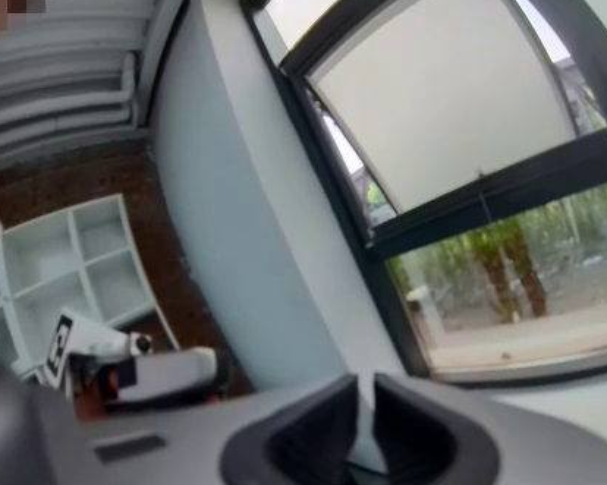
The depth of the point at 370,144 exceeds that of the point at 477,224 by 0.412 m.
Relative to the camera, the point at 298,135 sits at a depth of 0.834 m.
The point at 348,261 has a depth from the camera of 0.760 m.
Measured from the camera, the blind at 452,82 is 0.585 m away.
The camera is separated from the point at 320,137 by 0.797 m.
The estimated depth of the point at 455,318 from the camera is 0.802 m.
